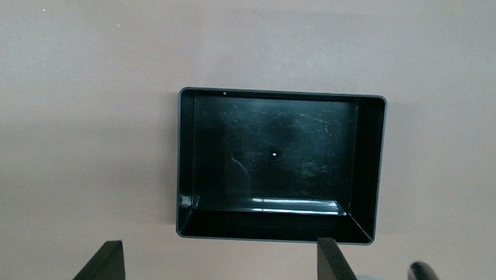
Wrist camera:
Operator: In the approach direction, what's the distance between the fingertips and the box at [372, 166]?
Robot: It's 38.1 cm.
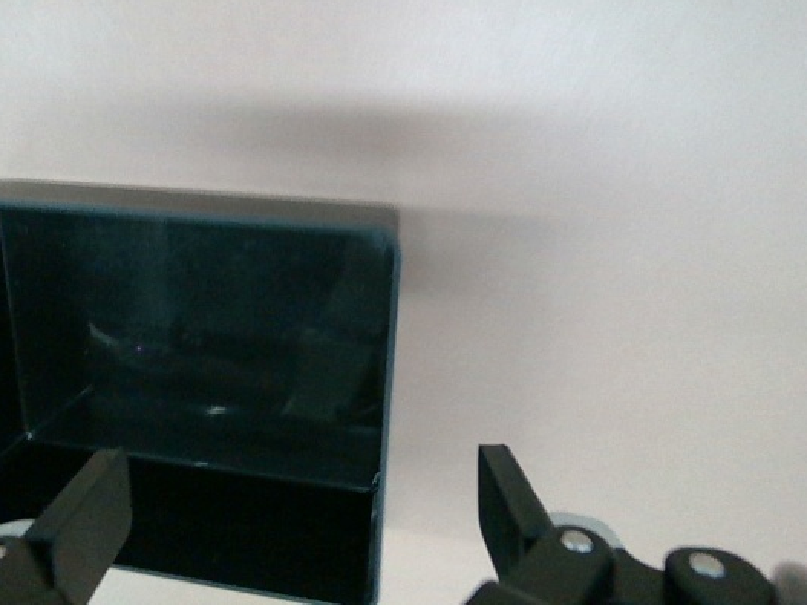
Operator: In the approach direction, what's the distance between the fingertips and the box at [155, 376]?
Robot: It's 29.6 cm.
